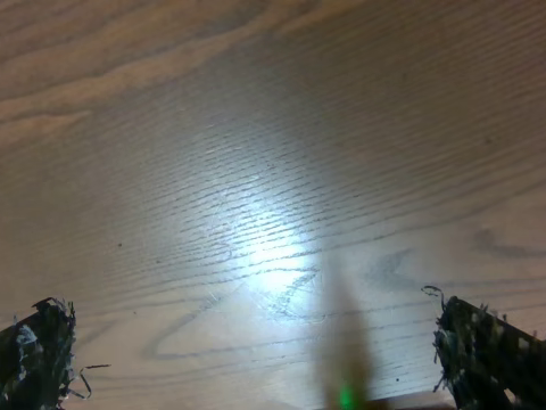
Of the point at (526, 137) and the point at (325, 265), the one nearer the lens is the point at (526, 137).
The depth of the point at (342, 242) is 29.5 cm.
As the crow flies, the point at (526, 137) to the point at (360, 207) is 11.7 cm.
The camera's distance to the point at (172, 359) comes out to 35.5 cm.
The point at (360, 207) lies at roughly 28.2 cm from the camera.
